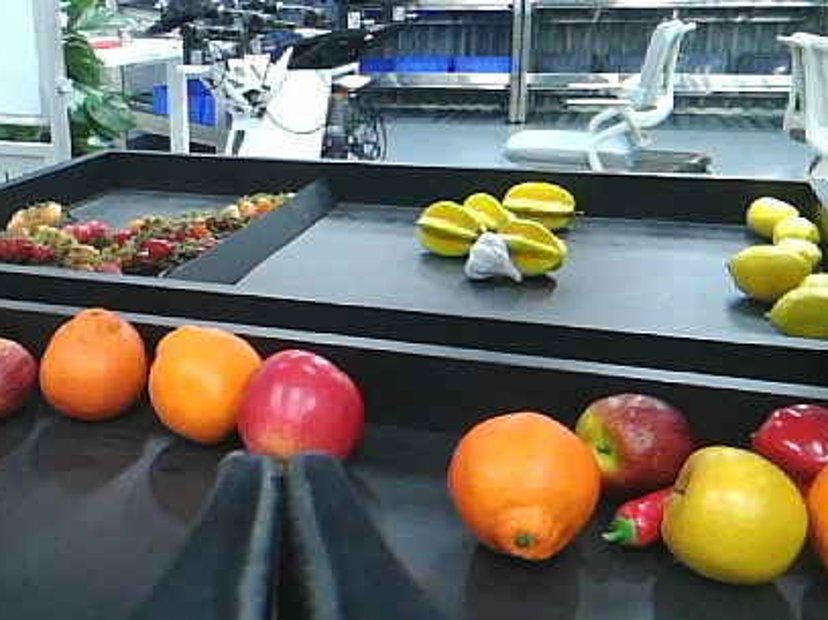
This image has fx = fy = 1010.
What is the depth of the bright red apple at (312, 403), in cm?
76.2
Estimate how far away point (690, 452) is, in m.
0.715
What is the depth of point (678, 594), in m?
0.621
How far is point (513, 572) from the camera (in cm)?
64.6
